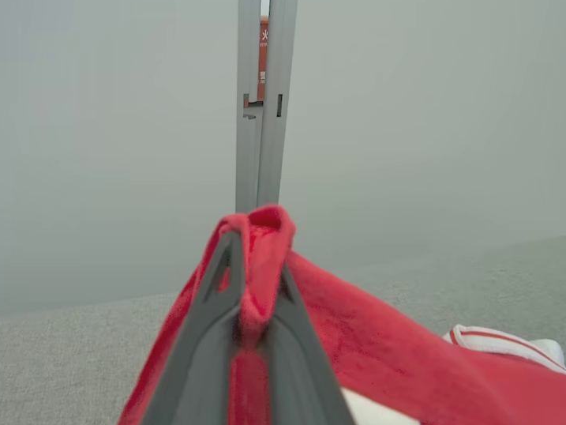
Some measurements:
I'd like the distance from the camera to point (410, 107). Roughly 26.7 in from the viewpoint.
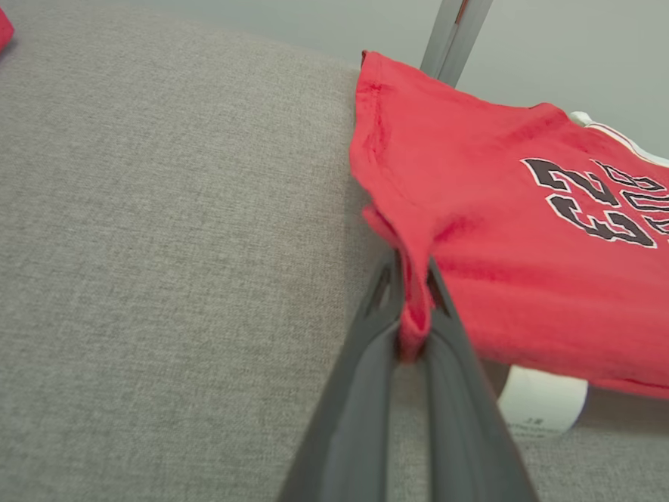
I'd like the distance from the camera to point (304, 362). Roughly 5.7 in from the viewpoint.
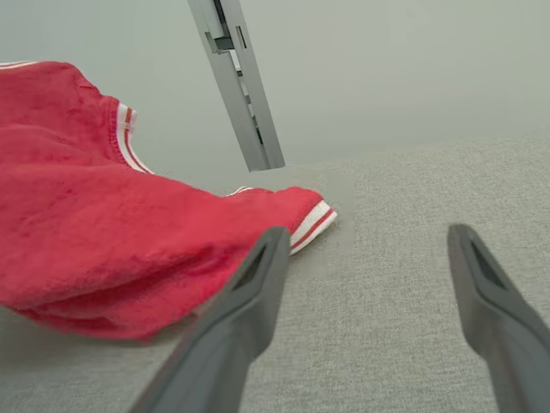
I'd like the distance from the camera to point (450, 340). Roughly 8.3 in from the viewpoint.
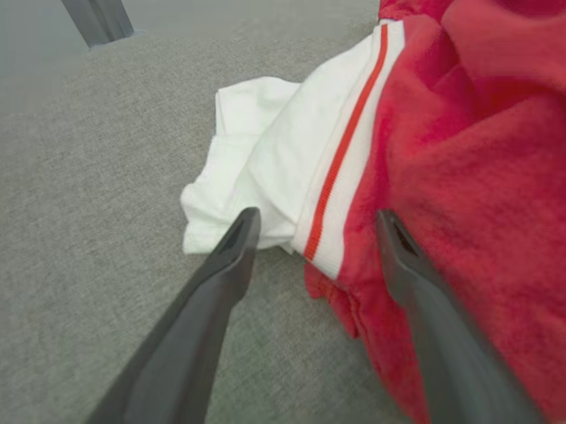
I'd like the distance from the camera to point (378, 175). Roughly 4.3 in from the viewpoint.
